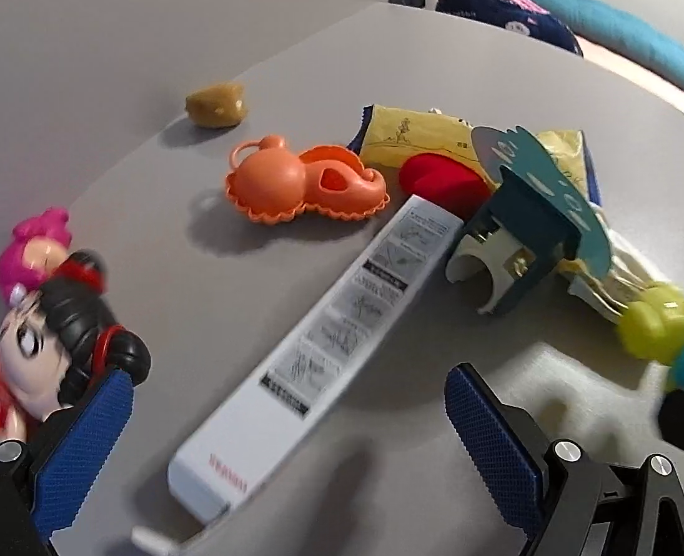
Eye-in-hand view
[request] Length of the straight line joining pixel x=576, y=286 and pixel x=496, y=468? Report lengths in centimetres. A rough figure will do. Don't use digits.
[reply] Eleven centimetres
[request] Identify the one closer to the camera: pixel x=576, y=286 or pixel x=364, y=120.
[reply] Pixel x=576, y=286
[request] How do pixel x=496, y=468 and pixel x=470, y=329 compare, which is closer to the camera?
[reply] Pixel x=496, y=468
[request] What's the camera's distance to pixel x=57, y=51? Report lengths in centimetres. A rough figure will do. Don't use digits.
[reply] Fifteen centimetres
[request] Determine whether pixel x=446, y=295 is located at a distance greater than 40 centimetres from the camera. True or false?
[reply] False
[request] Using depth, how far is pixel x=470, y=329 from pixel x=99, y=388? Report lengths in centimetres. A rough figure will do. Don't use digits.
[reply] Fourteen centimetres
